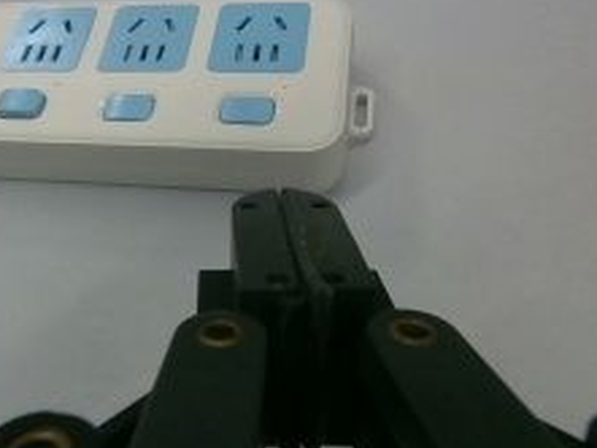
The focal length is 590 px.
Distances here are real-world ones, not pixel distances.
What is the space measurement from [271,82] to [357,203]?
53 millimetres

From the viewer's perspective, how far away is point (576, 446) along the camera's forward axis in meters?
0.065

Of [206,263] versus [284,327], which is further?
[206,263]

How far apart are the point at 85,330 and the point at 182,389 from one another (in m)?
0.147

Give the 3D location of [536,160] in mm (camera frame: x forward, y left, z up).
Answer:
(217, -84, 23)

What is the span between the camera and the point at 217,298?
0.296ft

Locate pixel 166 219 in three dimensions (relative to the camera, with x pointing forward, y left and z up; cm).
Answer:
(21.3, 4.9, 0.1)

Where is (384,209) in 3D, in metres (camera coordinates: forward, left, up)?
(0.211, -0.030, 0.005)

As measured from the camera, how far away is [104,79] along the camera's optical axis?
20.5 centimetres

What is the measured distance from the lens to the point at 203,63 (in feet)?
0.670

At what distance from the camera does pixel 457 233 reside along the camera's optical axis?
0.673 feet

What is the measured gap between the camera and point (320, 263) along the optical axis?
0.089m

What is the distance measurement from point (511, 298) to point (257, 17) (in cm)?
13.0

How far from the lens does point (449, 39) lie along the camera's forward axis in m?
0.247

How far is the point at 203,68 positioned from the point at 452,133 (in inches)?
3.74

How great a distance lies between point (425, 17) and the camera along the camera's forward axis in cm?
25.3

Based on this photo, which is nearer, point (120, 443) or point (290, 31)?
point (120, 443)

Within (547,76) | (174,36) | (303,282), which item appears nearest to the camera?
(303,282)

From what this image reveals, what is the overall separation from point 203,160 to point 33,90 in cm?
7.0

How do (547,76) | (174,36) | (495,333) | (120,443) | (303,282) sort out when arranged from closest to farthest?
(120,443)
(303,282)
(495,333)
(174,36)
(547,76)

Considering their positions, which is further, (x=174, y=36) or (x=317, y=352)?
(x=174, y=36)

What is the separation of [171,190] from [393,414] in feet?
0.542

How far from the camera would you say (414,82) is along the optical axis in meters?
0.237
